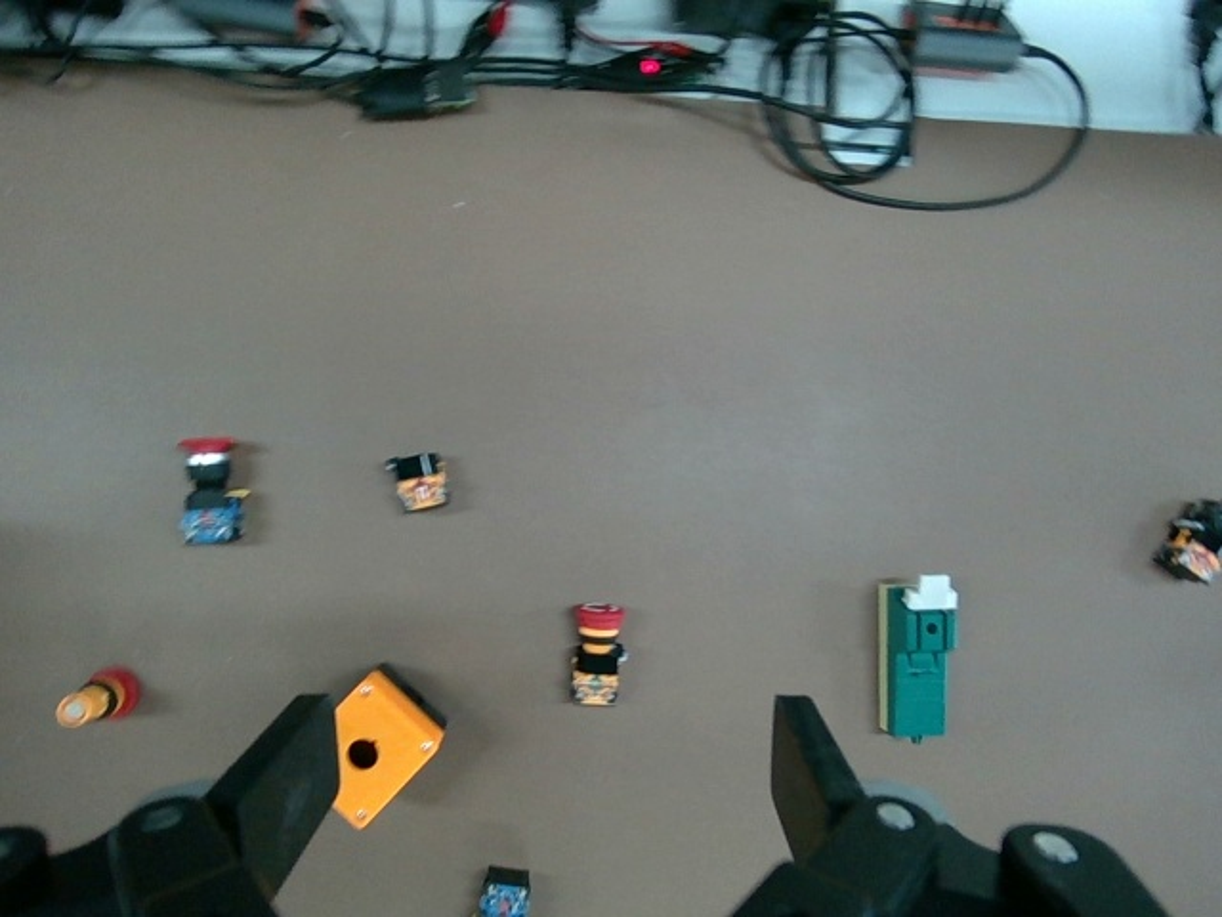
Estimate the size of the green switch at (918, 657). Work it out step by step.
True span: about 13.0 cm
Endpoints: (918, 583), (918, 742)
Span in the image = 742 - 583 = 159 px
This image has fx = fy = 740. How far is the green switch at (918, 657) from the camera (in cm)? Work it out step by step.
Depth = focal length * true span / span in the image = 740 * 13.0 / 159 = 60.5 cm
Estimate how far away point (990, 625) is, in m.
0.63
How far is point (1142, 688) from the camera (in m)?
0.64
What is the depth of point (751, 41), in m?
0.62
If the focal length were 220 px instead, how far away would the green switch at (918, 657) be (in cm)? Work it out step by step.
Depth = focal length * true span / span in the image = 220 * 13.0 / 159 = 18.0 cm
